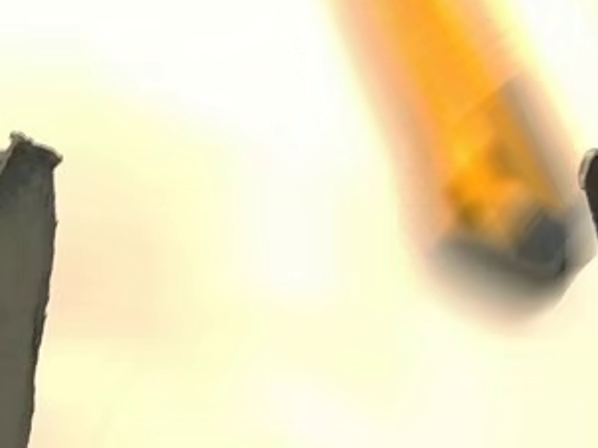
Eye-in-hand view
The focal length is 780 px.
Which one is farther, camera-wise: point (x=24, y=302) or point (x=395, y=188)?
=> point (x=395, y=188)
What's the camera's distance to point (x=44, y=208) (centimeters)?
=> roughly 9.3 cm
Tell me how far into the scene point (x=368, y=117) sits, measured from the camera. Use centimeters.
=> roughly 18.5 cm
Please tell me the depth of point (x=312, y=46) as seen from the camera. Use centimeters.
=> roughly 19.2 cm
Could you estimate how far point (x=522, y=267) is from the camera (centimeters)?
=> roughly 17.5 cm
